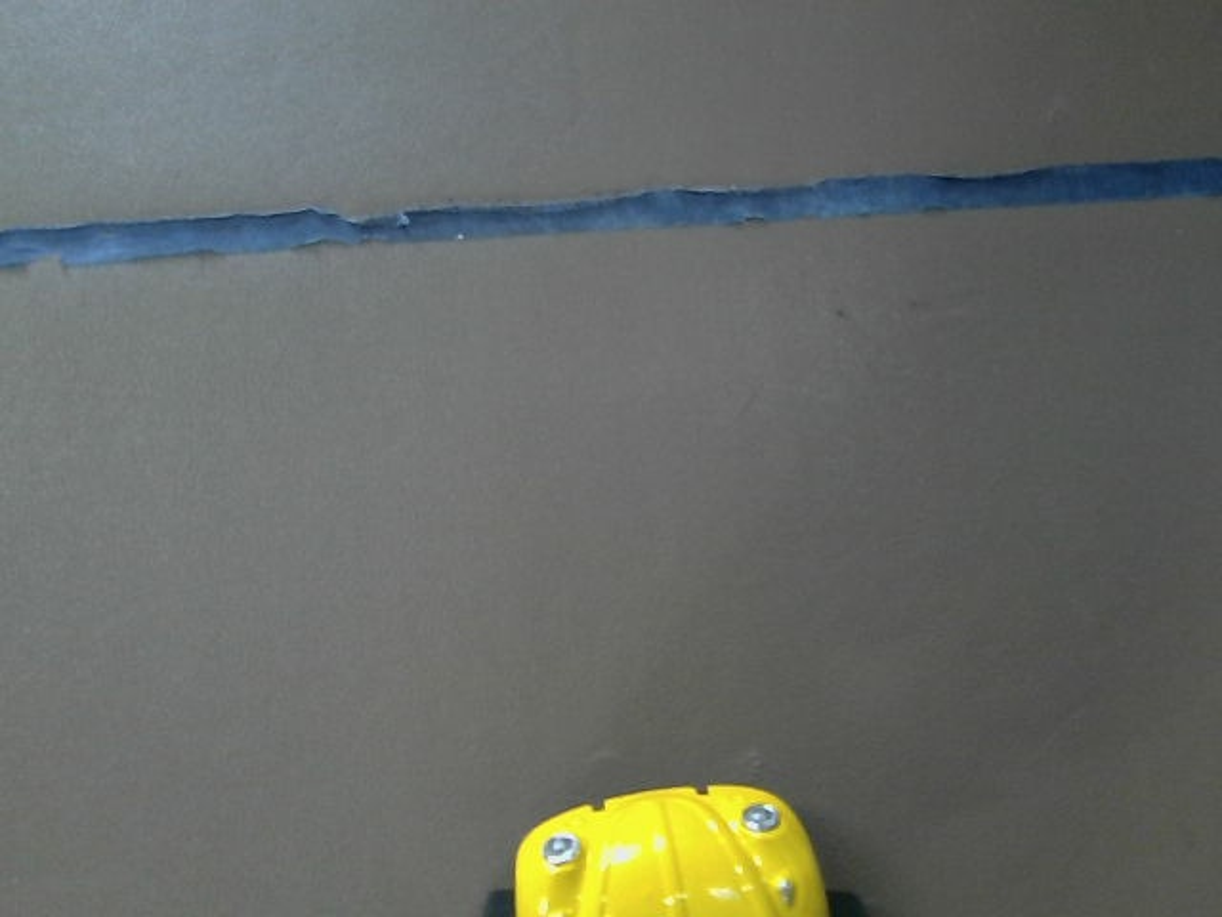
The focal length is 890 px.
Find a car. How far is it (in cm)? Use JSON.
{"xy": [684, 851], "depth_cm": 13.0}
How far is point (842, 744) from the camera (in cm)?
16.6
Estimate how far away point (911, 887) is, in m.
0.16
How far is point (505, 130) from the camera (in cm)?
19.5
